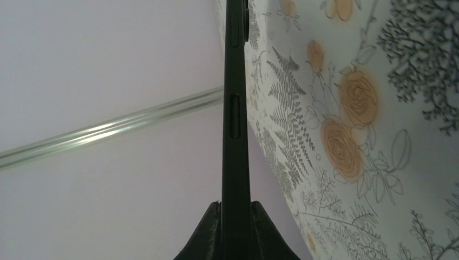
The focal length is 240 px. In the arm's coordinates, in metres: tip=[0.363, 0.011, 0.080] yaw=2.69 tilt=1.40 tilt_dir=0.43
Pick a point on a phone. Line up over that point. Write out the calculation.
Phone: at (236, 135)
Where the gripper would land: (398, 165)
Offset right in the picture ≈ -0.027 m
Offset up in the picture ≈ 0.021 m
Picture right, in the arm's axes = (cos(yaw), sin(yaw)) = (cos(2.69), sin(2.69)) = (-0.900, 0.436)
Picture up, in the arm's axes = (-sin(yaw), cos(yaw)) = (-0.436, -0.900)
Move = offset right × picture right + offset up × picture up = -0.027 × (-0.900, 0.436) + 0.021 × (-0.436, -0.900) = (0.015, -0.031) m
New position = tip + move = (0.363, 0.011) + (0.015, -0.031) = (0.378, -0.020) m
Length of the move = √(0.015² + (-0.031)²) = 0.034 m
Lined up already (within 0.02 m)? 0.034 ≥ 0.02, so no
